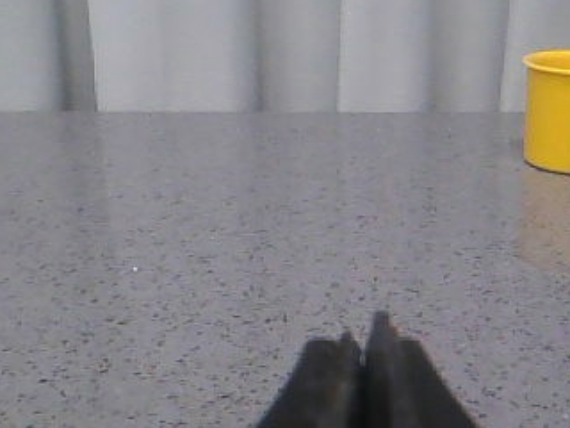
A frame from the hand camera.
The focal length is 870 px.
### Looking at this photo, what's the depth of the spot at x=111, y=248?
45 cm

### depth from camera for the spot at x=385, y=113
72 cm

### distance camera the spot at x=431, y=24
71 cm

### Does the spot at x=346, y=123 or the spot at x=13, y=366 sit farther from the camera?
the spot at x=346, y=123

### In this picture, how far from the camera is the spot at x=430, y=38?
71 cm

